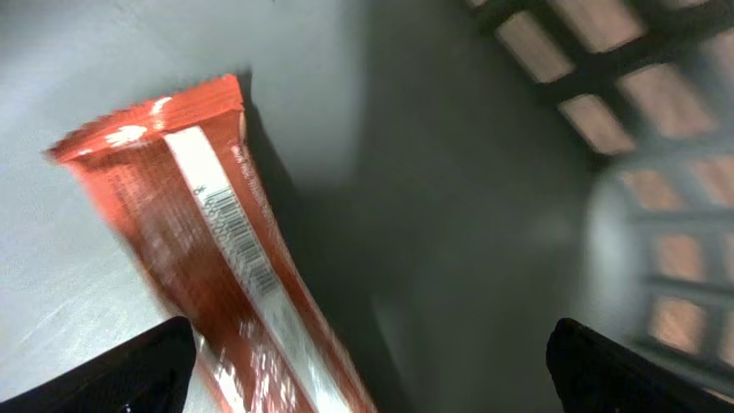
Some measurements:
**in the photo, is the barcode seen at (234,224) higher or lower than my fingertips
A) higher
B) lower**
A) higher

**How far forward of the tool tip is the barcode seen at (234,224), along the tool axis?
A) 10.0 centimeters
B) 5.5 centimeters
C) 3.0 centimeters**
C) 3.0 centimeters

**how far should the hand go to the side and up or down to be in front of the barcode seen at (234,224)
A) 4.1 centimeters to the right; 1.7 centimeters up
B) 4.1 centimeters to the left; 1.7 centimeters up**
B) 4.1 centimeters to the left; 1.7 centimeters up

